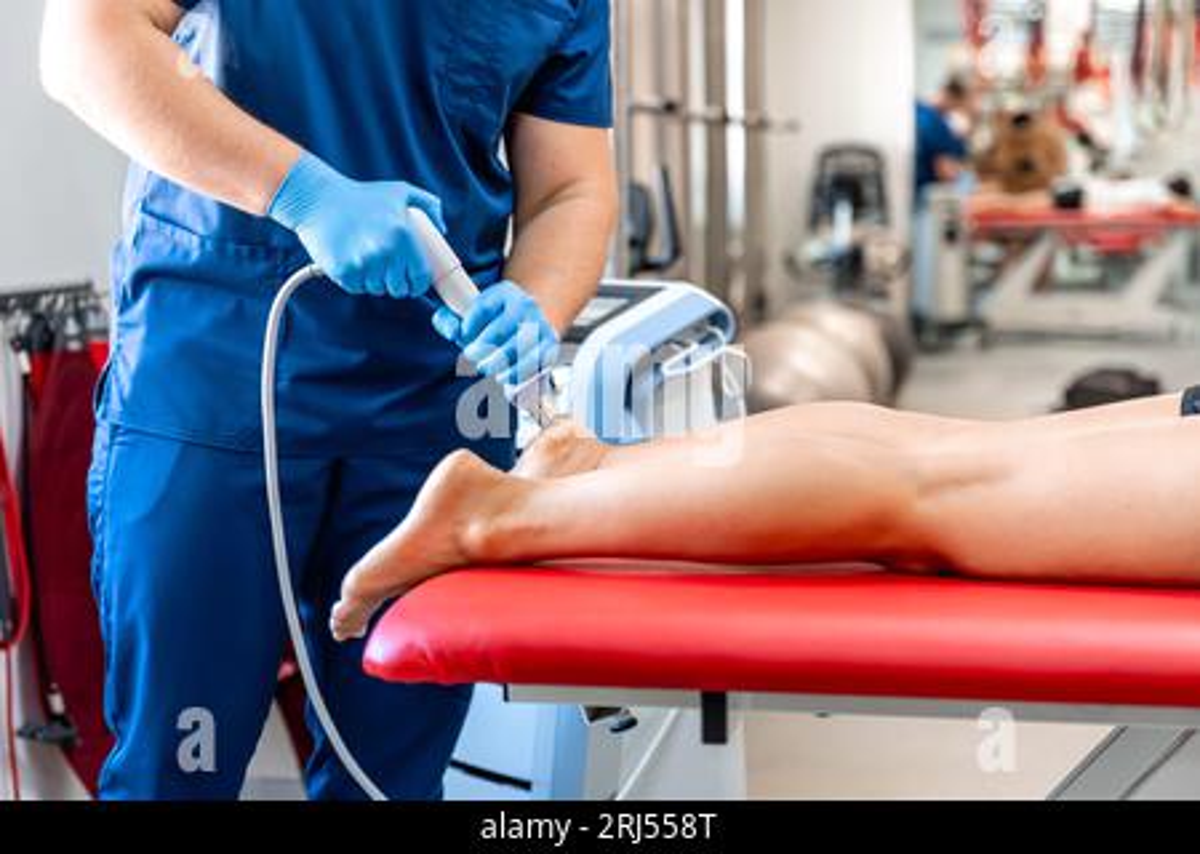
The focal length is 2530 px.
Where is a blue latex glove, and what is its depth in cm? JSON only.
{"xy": [358, 228], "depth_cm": 249.4}
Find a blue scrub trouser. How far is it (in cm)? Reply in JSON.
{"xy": [236, 620], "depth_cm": 272.2}
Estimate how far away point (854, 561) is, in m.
2.487
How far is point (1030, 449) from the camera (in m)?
2.490
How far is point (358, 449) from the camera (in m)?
2.759
